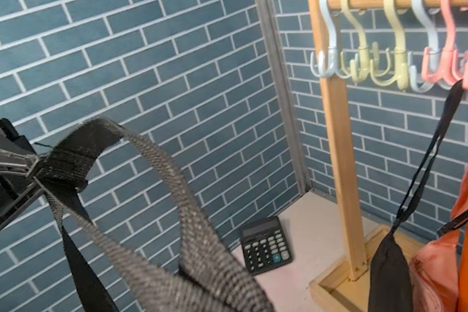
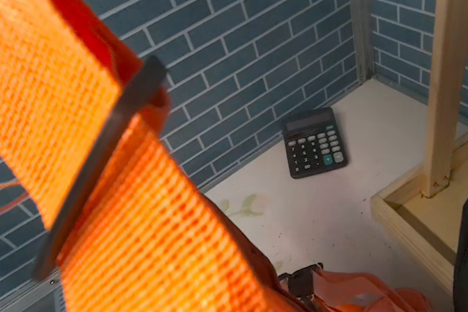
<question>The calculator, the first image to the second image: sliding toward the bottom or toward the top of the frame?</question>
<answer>toward the top</answer>
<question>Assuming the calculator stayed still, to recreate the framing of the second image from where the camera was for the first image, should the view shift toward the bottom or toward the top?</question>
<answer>toward the bottom</answer>
